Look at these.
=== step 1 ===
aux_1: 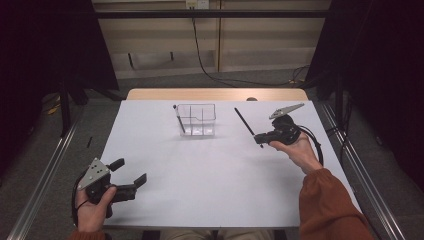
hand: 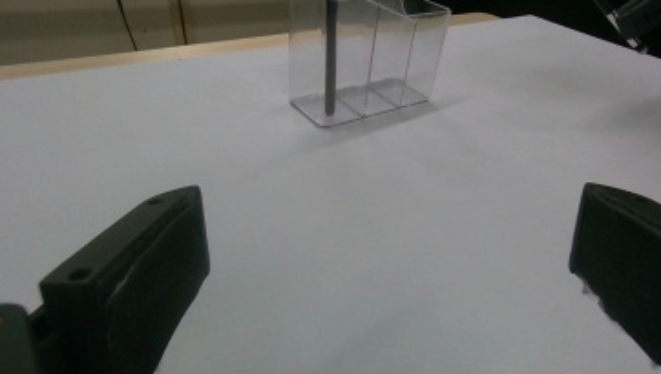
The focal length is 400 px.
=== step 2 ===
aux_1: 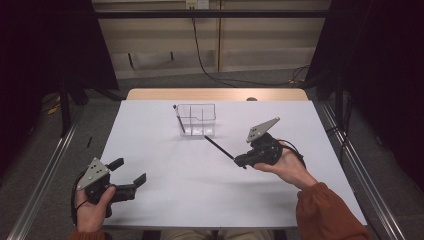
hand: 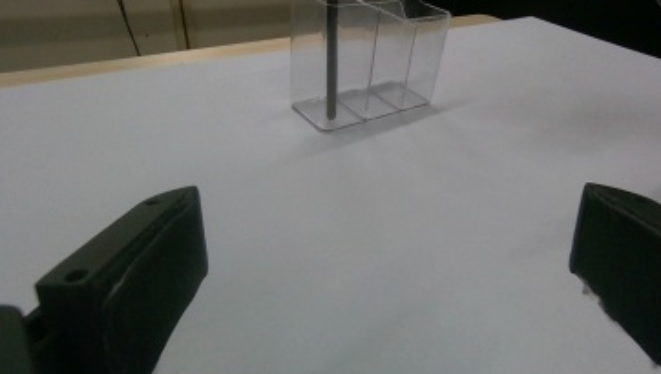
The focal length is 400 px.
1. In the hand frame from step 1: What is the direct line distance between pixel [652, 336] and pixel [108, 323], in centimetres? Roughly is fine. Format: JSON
{"estimate_cm": 9}
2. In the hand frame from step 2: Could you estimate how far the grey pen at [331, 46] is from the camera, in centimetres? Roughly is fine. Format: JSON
{"estimate_cm": 28}
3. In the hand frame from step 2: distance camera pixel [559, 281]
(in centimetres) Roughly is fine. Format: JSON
{"estimate_cm": 22}
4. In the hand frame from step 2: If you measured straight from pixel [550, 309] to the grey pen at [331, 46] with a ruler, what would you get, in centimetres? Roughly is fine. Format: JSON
{"estimate_cm": 21}
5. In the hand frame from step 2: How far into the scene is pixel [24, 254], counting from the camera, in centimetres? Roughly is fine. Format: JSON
{"estimate_cm": 21}
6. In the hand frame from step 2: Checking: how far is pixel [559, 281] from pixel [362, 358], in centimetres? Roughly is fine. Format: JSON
{"estimate_cm": 12}
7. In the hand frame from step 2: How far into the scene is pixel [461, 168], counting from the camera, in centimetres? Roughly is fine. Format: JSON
{"estimate_cm": 30}
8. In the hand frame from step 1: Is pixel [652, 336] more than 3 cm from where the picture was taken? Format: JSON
{"estimate": true}
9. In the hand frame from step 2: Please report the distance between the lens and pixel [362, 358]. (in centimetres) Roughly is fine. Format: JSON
{"estimate_cm": 18}
